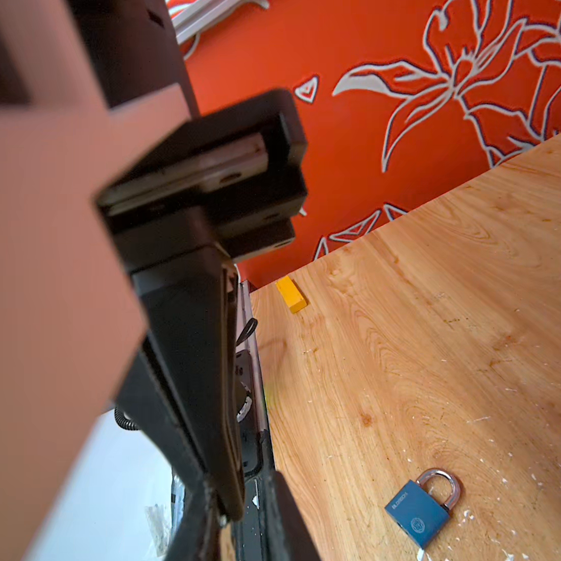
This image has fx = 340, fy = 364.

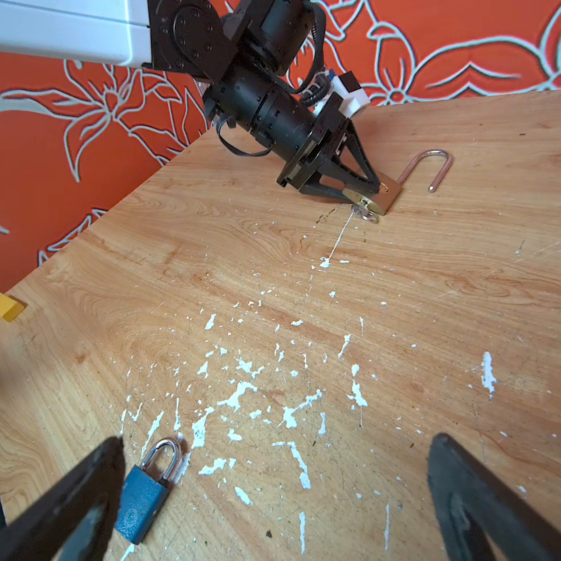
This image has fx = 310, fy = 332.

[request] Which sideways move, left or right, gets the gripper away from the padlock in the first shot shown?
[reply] left
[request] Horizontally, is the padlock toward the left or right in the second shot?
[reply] left
